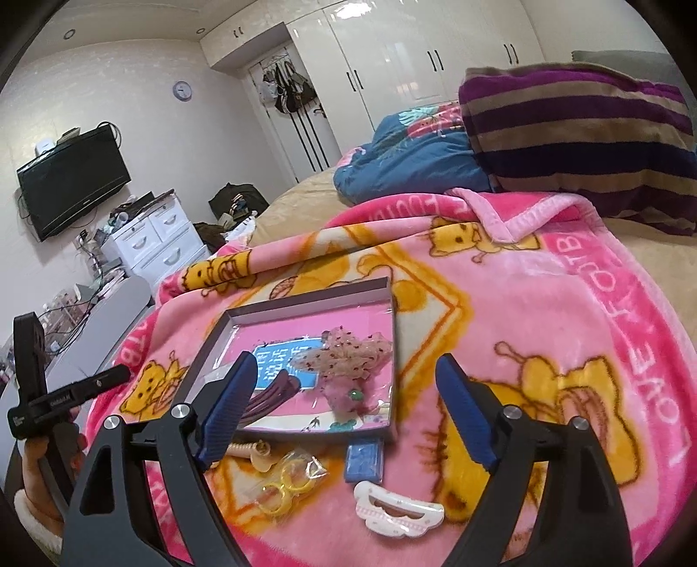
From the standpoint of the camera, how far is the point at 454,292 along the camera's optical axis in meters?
0.35

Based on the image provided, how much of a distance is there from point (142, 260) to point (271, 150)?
2524 mm

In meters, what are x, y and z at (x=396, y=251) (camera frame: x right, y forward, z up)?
(0.090, 0.482, 0.067)

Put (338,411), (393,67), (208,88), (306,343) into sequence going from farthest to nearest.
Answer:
(208,88) > (393,67) > (306,343) > (338,411)

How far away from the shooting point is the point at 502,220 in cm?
41.3

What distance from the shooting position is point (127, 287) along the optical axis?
100.6cm

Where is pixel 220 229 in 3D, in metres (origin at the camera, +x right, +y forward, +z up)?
(-0.920, 1.756, 0.424)

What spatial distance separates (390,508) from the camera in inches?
6.00

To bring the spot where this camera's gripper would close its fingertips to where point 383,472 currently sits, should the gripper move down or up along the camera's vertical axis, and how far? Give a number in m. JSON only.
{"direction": "down", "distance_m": 0.132}

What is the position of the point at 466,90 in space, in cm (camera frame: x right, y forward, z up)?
(24.4, 39.6, 40.4)

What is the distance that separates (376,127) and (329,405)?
8.565 ft

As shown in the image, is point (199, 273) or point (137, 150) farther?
point (137, 150)

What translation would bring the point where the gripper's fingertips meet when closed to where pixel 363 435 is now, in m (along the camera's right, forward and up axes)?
(0.013, 0.083, -0.095)

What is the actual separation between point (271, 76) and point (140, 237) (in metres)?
2.60

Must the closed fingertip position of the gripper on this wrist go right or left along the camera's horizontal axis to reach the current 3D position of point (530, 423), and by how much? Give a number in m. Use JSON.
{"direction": "right", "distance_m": 0.058}

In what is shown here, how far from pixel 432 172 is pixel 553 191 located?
0.26 meters

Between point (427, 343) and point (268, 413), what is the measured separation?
212 millimetres

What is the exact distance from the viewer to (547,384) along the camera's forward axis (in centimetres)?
19.8

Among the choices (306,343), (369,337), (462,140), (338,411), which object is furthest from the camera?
(462,140)

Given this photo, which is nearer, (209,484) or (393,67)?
(209,484)

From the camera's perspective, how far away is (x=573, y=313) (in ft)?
0.76

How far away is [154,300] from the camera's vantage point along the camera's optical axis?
1184 millimetres

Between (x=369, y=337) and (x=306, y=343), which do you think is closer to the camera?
(x=369, y=337)

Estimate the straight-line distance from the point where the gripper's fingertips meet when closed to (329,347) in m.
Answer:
0.19

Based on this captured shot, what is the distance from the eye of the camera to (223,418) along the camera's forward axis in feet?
0.26

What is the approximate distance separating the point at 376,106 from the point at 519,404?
2.65m

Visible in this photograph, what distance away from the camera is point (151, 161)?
1465mm
